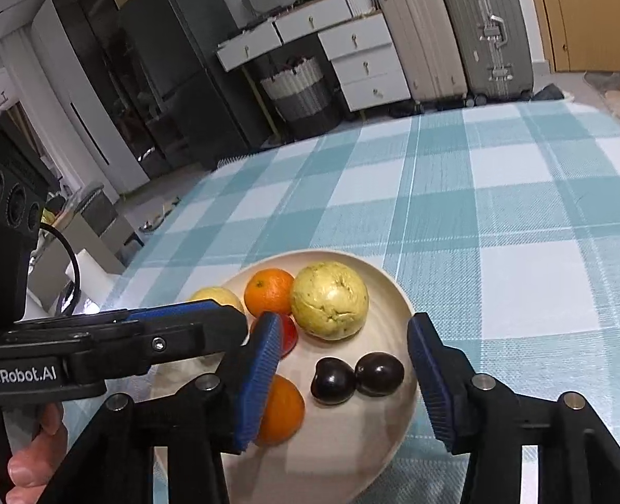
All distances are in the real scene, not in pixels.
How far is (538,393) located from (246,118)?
2085 millimetres

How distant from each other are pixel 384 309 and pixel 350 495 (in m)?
0.116

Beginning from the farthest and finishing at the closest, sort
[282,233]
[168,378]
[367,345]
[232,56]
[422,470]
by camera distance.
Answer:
[232,56]
[282,233]
[168,378]
[367,345]
[422,470]

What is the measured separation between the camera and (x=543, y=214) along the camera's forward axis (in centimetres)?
19.8

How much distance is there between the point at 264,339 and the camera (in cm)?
10.7

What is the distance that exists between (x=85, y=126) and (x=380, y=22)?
2911 mm

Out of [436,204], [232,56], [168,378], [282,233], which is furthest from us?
[232,56]

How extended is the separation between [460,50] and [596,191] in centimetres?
139.6

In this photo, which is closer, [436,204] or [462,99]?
[436,204]

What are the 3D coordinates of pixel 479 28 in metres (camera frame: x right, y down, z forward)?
(0.722, -0.997, 1.008)

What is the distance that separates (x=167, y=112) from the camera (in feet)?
6.488

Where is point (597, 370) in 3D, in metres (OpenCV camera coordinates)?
(0.150, 0.065, 0.109)

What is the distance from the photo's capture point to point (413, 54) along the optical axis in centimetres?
125.4

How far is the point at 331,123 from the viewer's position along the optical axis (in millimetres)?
1739

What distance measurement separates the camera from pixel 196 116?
6.301ft

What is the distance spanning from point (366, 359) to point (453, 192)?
7.08 inches

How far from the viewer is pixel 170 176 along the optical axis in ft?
8.839

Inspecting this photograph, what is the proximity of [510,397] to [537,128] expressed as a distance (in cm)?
34.2

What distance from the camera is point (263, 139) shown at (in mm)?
2039

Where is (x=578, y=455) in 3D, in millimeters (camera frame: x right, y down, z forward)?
(59, 48, 41)

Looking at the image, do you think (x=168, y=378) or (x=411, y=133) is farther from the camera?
(x=411, y=133)

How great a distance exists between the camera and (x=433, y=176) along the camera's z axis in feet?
0.964

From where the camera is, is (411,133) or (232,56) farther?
(232,56)
